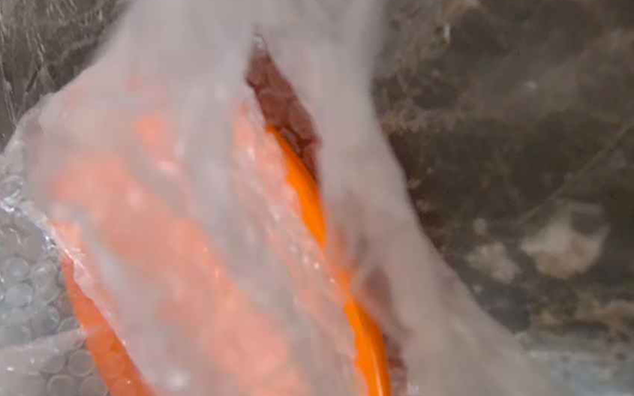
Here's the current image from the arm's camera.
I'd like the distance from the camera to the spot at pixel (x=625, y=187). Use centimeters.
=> 8.7 centimeters from the camera.
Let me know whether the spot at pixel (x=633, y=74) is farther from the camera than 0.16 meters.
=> No
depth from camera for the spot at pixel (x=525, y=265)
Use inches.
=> Depth: 4.0 inches.
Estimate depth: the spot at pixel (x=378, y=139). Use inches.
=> The spot at pixel (x=378, y=139) sits about 4.6 inches away.
